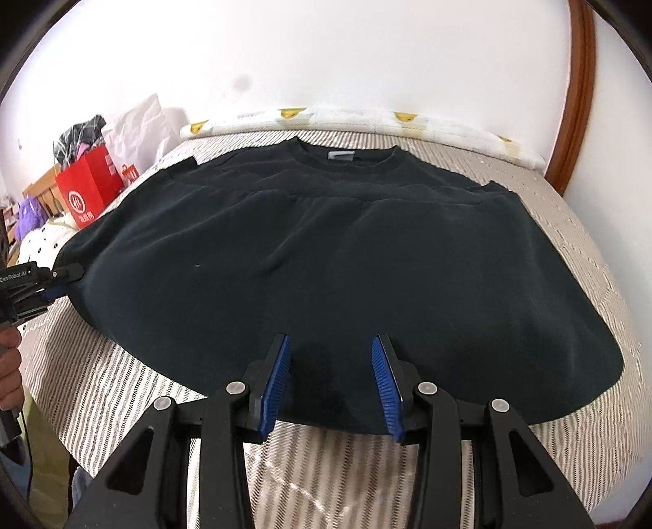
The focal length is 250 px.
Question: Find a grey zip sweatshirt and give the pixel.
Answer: I don't see any grey zip sweatshirt in this image.

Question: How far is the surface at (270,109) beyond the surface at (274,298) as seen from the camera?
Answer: 33.7 centimetres

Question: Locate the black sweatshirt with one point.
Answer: (326,260)

